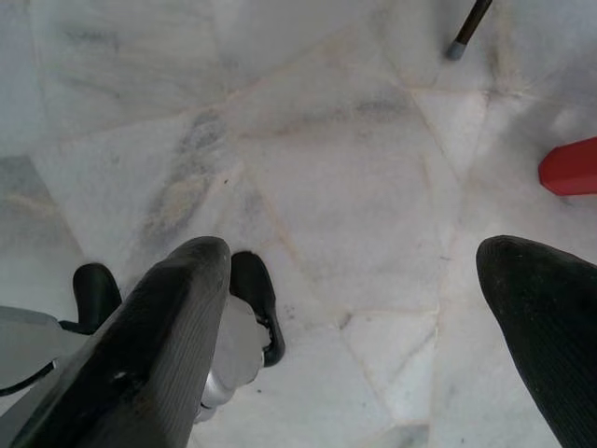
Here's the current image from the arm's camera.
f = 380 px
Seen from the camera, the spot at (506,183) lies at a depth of 66.1 cm.
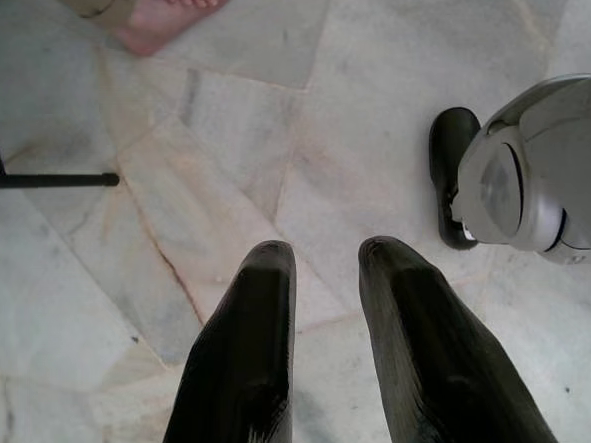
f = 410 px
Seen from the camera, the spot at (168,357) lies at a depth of 71.4 cm.
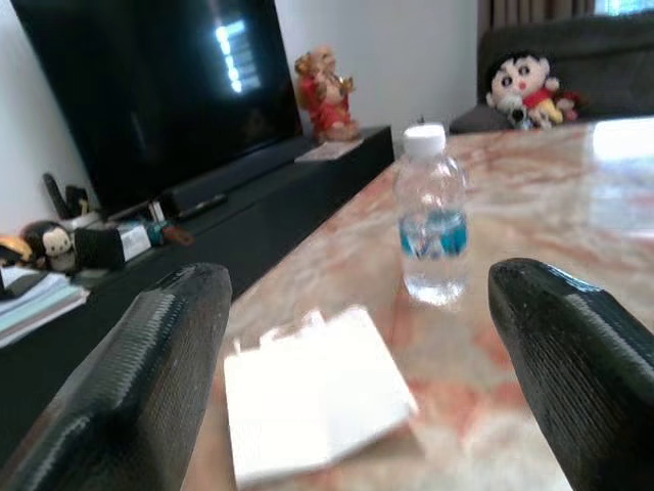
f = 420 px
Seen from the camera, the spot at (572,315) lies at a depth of 7.0 cm.
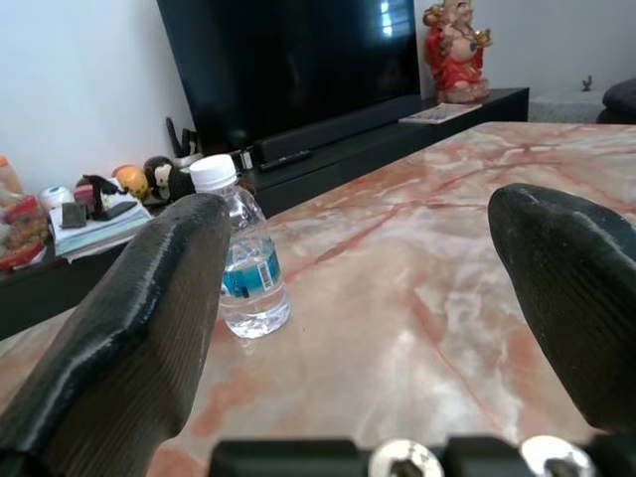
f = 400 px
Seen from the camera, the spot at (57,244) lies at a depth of 96.3 cm.
